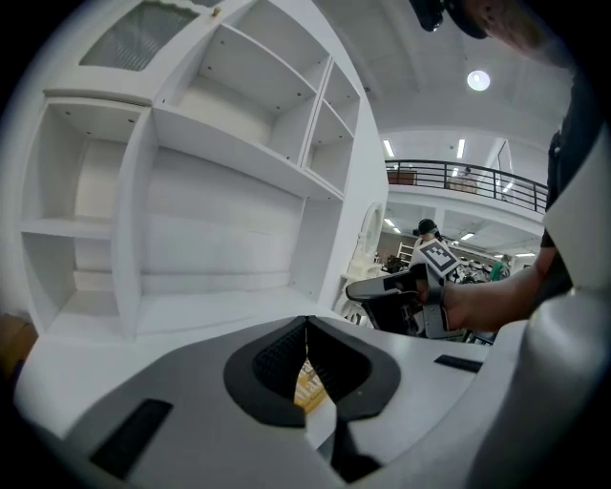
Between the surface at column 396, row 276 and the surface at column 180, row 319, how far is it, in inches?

21.8

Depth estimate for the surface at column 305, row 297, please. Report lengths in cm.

72.8

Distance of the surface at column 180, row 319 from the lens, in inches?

12.7

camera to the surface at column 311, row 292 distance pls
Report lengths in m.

0.726

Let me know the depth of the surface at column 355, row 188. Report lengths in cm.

119.3

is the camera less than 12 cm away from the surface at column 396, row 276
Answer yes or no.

no

